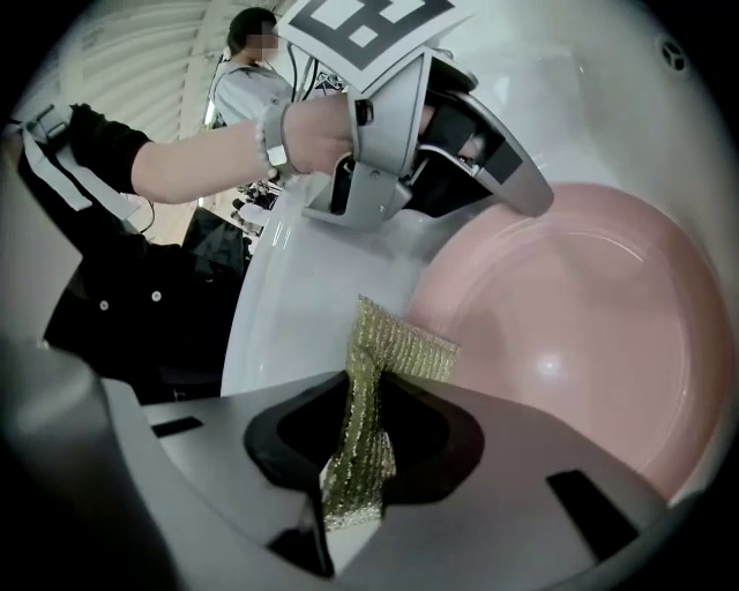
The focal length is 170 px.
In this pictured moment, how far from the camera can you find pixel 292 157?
0.341 ft

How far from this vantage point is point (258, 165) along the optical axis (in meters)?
0.107

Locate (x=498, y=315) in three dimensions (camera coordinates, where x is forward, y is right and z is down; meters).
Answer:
(0.118, 0.104, 0.022)

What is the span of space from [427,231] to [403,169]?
118 mm

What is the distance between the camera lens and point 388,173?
0.091 metres

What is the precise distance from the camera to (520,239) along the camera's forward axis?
108mm

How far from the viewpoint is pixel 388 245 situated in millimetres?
169

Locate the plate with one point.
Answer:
(577, 336)

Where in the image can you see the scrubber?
(375, 393)

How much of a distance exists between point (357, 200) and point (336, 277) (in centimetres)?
6.4

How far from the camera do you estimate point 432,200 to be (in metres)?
0.141

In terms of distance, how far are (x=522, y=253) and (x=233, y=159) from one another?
246 mm

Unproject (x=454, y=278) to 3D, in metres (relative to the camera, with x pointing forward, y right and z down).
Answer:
(0.136, 0.072, -0.008)

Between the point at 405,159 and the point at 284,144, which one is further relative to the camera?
the point at 284,144

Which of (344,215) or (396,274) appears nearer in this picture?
(344,215)

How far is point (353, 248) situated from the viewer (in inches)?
5.98

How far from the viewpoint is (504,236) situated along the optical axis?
0.115 meters

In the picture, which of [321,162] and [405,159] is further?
[321,162]

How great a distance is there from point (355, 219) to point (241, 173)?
4.29 inches
